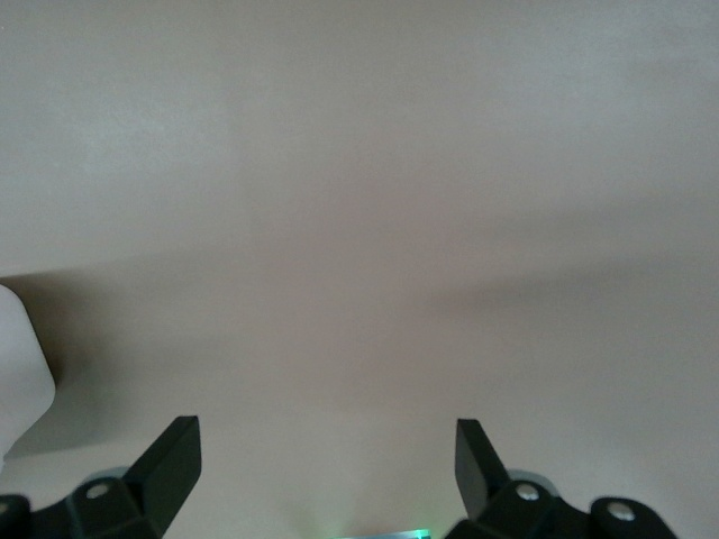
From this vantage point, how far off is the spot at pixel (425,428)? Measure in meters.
0.619 m
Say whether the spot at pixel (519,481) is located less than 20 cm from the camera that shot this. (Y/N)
Y
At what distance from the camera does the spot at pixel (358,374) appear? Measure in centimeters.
59.5 cm
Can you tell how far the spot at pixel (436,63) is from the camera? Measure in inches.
19.4 in
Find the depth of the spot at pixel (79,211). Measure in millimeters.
530 mm
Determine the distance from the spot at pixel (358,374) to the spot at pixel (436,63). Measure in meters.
0.402 m
